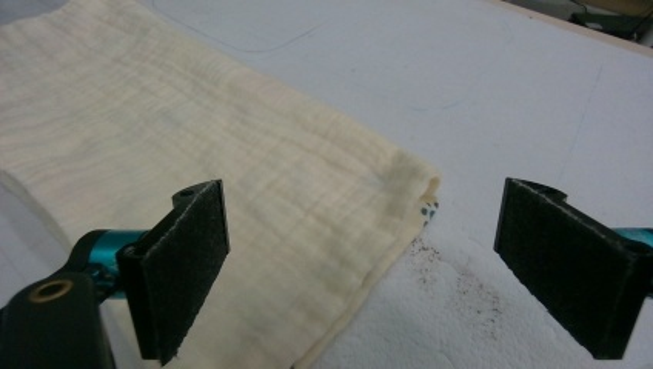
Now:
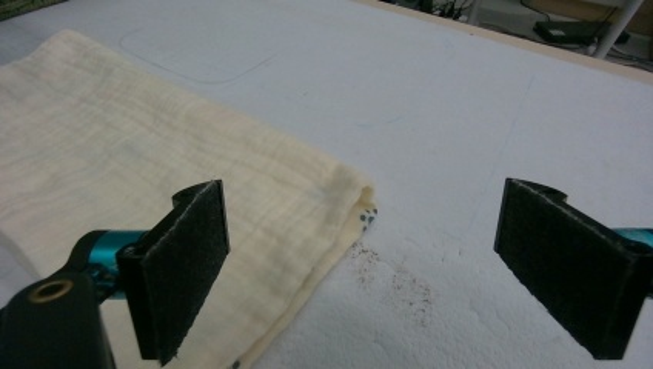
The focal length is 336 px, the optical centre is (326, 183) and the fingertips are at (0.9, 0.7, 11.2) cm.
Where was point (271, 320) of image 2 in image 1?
[330, 320]
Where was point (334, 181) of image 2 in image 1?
[394, 168]
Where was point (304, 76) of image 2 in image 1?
[353, 50]
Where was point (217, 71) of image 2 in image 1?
[260, 39]
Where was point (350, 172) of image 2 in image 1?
[413, 160]
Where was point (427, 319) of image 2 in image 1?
[497, 330]
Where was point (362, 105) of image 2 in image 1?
[418, 86]
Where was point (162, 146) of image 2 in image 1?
[202, 117]
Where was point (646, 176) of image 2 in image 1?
out of view
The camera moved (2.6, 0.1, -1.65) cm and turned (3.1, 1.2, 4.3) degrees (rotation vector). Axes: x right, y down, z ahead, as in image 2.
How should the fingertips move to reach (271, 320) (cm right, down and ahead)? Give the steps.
Match in image 1: (330, 320)
Lens distortion: small
With the camera's turn undone = (330, 320) rotated by (-3.1, -1.2, -4.3) degrees = (334, 341)
Shift in x = 334 − 271 = 63 px
Pixels from centre = 334 − 326 = 8 px
Depth = (focal length × move right − pixels from centre × move ahead) ÷ shift = (336 × 2.6 − 8 × (-1.65)) ÷ 63 = (873.6 − (-13.2)) ÷ 63 = 886.8 ÷ 63 = 14.1 cm
Right of the camera = (x − centre x) × depth ÷ focal length = (271 − 326) × 14.1 ÷ 336 = -2.3 cm
Down from the camera = (y − centre y) × depth ÷ focal length = (320 − 183) × 14.1 ÷ 336 = 5.7 cm
From the fingertips = (right, down, depth) − fingertips = (-2.3, 5.7, 14.1) − (0.9, 0.7, 11.2) = (-3.2, 5.0, 2.9) cm
Would closing now pinch that exact spot? no
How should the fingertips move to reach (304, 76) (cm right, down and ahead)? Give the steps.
Match in image 1: (353, 50)
Lens distortion: small
With the camera's turn undone = (353, 50) rotated by (-3.1, -1.2, -4.3) degrees = (336, 69)
Shift in x = 336 − 304 = 32 px
Pixels from centre = 336 − 326 = 10 px
Depth = (focal length × move right − pixels from centre × move ahead) ÷ shift = (336 × 2.6 − 10 × (-1.65)) ÷ 32 = (873.6 − (-16.5)) ÷ 32 = 890.1 ÷ 32 = 27.8 cm
Right of the camera = (x − centre x) × depth ÷ focal length = (304 − 326) × 27.8 ÷ 336 = -1.8 cm
Down from the camera = (y − centre y) × depth ÷ focal length = (76 − 183) × 27.8 ÷ 336 = -8.9 cm
From the fingertips = (right, down, depth) − fingertips = (-1.8, -8.9, 27.8) − (0.9, 0.7, 11.2) = (-2.7, -9.6, 16.6) cm
Would closing now pinch that exact spot? no
